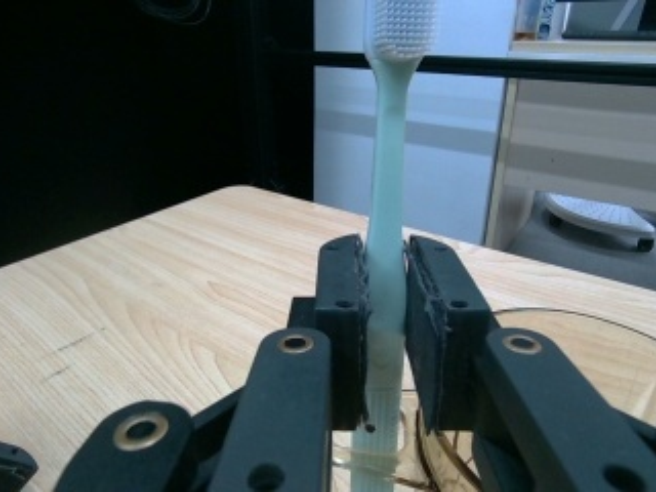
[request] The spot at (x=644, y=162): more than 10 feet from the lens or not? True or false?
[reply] False
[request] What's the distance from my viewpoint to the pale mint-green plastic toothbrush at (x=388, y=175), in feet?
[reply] Looks like 0.3 feet.
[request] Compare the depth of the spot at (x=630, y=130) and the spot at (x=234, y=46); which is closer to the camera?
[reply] The spot at (x=630, y=130), by the look of it.
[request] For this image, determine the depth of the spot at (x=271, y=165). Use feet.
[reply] It's roughly 5.1 feet from the lens.
